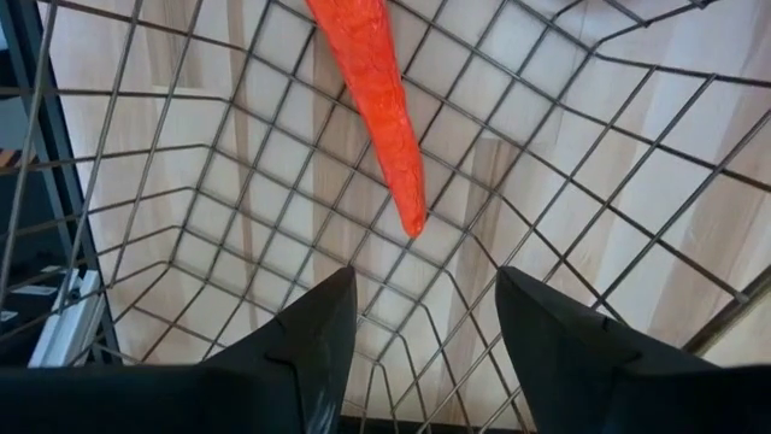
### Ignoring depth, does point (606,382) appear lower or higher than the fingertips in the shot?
Lower.

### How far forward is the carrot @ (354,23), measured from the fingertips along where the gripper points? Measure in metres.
0.083 m.

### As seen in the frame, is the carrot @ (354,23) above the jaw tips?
Yes.

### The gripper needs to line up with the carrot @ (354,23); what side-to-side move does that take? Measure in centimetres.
2.4 cm left.

